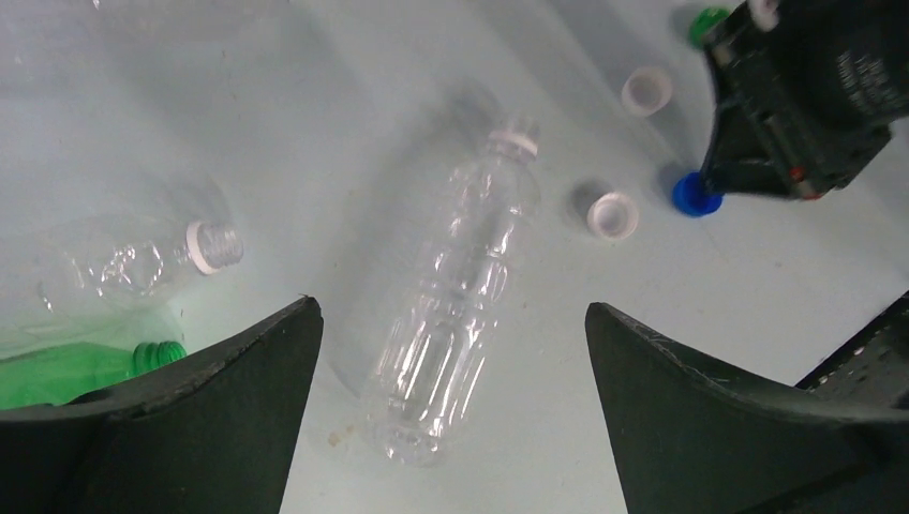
**If one person said the green bottle at pixel x=48, y=375 is left of the white cap at pixel x=613, y=214 and another said the white cap at pixel x=613, y=214 is left of the green bottle at pixel x=48, y=375, which claim would be right, the first claim or the second claim?**
the first claim

**To make the green bottle at pixel x=48, y=375's bounding box enclose the white cap at pixel x=613, y=214 as well, do you extend it on the left or right side?**
right

